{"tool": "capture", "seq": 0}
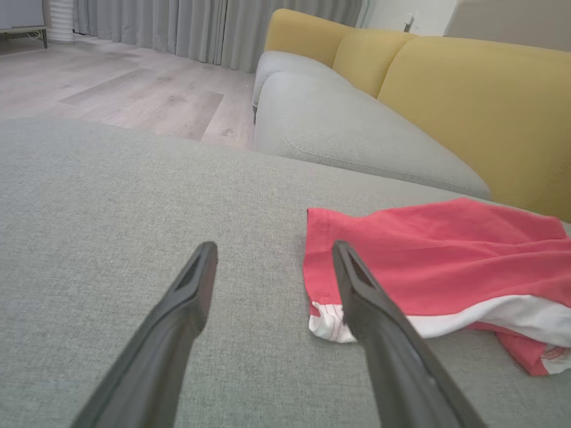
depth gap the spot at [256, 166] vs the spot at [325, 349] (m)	0.196
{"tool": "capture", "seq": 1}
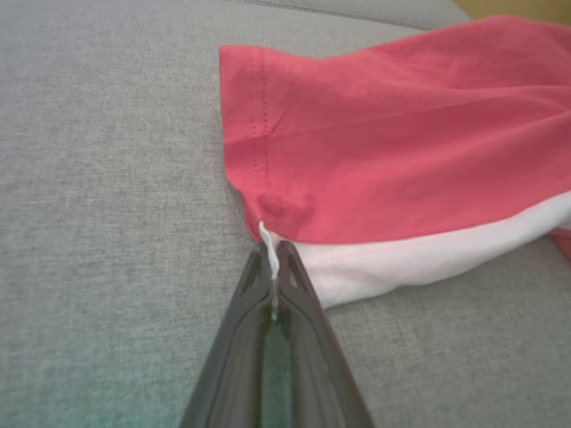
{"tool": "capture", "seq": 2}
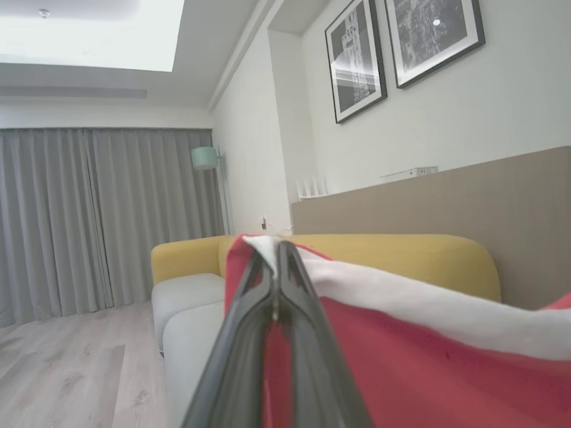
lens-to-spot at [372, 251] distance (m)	0.983
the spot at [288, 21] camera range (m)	2.095
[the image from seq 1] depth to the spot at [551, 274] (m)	0.130
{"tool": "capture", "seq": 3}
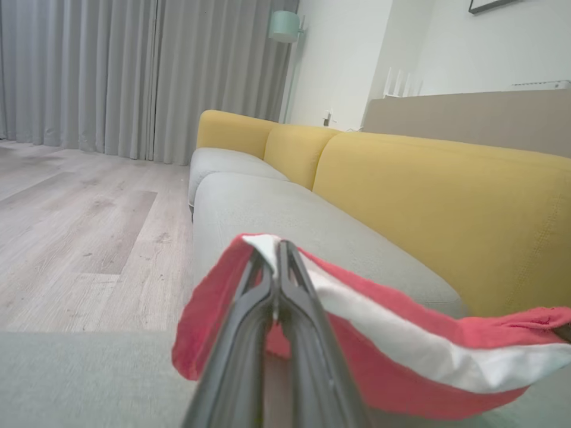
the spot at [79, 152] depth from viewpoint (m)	2.992
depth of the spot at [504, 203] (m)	0.668
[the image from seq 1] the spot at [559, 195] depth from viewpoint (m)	0.119
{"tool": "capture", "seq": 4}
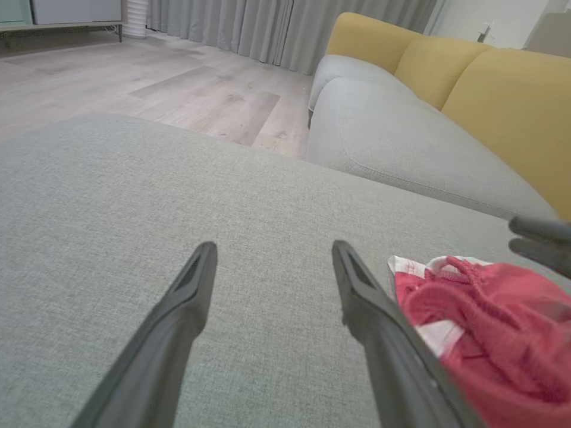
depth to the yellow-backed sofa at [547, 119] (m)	0.855
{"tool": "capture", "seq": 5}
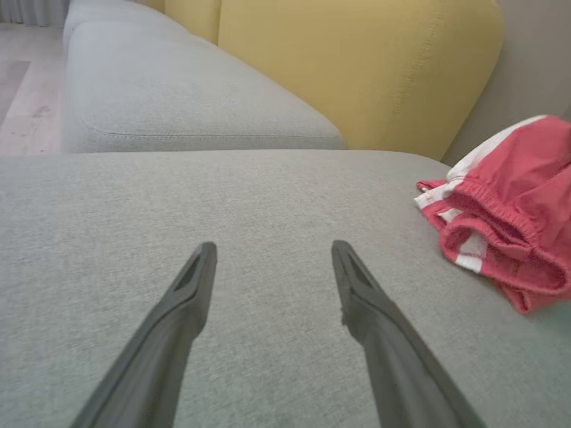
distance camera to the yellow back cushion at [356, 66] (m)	0.713
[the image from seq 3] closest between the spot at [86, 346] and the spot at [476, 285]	spot at [86, 346]
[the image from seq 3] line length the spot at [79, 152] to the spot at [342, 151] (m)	2.969
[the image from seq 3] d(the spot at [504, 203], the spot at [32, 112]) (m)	3.984
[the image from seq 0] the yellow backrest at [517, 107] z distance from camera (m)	0.770
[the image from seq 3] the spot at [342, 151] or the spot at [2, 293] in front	spot at [2, 293]
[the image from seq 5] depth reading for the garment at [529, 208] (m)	0.239
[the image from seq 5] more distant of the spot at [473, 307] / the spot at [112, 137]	spot at [112, 137]
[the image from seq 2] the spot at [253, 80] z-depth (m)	2.469
